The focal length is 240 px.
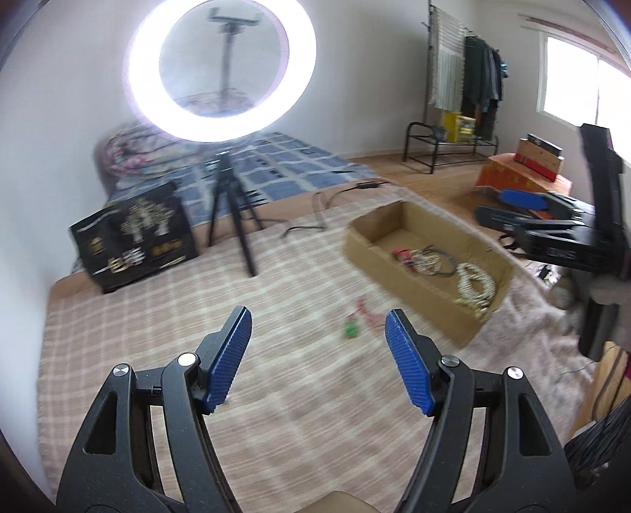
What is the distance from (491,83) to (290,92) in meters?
2.26

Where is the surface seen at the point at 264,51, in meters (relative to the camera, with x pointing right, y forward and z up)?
(-0.326, 1.117, 1.227)

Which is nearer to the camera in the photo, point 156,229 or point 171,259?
point 156,229

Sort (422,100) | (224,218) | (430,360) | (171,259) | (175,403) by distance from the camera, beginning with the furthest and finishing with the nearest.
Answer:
(422,100) > (224,218) > (171,259) > (430,360) > (175,403)

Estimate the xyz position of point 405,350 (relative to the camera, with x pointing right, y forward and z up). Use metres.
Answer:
(0.036, 0.088, -0.041)

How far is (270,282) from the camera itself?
368 mm

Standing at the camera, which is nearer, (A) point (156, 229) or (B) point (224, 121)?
(B) point (224, 121)

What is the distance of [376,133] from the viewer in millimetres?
1881

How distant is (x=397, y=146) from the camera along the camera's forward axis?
6.805 ft

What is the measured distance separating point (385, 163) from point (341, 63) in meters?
0.88

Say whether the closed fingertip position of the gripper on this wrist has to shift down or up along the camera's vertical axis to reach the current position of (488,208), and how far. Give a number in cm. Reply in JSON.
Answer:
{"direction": "up", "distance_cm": 6.8}

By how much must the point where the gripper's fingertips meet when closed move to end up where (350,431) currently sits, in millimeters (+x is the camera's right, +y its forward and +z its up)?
(35, 63, -150)

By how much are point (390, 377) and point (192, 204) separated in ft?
2.08

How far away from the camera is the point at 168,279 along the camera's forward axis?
366mm

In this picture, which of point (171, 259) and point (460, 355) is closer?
point (460, 355)

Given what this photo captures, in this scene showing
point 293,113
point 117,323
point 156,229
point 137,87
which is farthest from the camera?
point 293,113

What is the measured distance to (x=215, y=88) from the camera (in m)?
1.13

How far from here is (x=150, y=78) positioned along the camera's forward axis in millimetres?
193

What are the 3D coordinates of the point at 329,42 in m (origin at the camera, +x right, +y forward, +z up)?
(0.091, 1.237, 1.442)

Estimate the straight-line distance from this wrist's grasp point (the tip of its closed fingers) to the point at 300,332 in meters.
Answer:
0.18

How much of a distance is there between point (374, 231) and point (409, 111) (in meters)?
2.08

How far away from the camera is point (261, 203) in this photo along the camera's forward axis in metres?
0.61

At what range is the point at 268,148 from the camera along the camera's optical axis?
1103mm

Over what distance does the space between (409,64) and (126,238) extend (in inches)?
92.81

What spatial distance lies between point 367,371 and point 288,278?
0.19 meters

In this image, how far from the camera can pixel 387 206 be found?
0.43m

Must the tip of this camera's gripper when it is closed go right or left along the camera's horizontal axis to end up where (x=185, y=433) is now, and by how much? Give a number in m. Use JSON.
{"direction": "left", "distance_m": 0.033}
